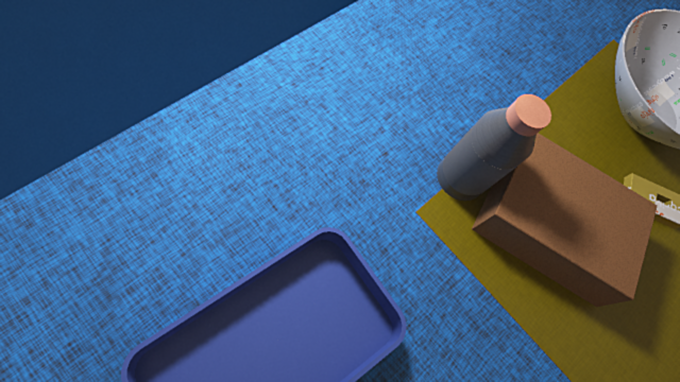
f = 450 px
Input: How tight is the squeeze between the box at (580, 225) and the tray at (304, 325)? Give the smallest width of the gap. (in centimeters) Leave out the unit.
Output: 11.8
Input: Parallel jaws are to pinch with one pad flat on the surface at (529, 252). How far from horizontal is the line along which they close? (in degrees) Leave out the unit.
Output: 0
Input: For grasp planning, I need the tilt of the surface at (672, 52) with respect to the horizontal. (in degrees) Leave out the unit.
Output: 50
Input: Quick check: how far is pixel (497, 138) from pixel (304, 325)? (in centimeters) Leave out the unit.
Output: 21.9
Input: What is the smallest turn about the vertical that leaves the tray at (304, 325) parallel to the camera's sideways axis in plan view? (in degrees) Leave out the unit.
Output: 36
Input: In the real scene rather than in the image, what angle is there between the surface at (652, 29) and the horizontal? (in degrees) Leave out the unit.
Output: 57
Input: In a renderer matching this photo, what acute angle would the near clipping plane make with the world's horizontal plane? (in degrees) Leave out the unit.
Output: 25
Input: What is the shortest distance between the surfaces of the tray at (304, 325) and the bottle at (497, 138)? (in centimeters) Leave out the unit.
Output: 12.1
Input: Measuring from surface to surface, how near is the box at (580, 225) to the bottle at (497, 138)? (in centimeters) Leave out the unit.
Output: 0.7
